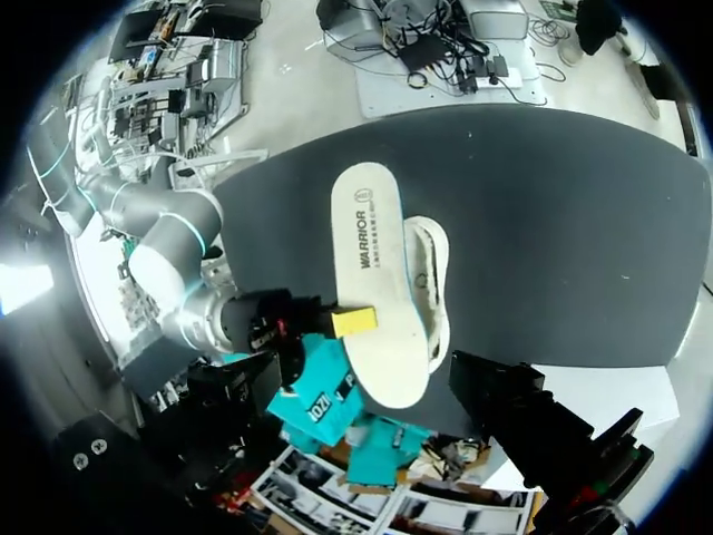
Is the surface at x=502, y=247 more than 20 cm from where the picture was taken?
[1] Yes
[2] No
1
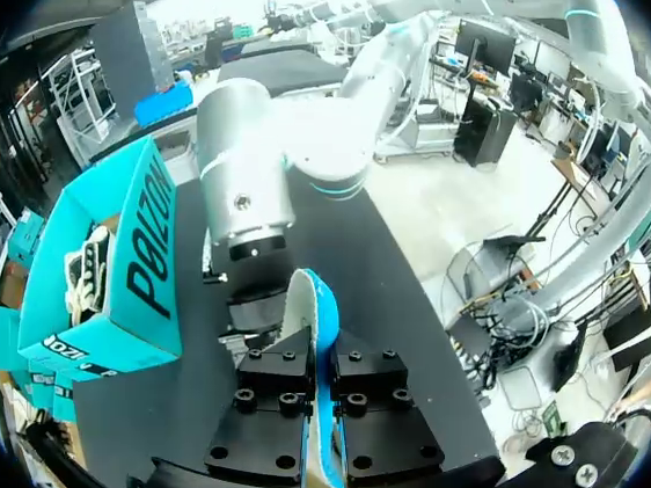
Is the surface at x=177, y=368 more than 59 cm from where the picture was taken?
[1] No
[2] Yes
1
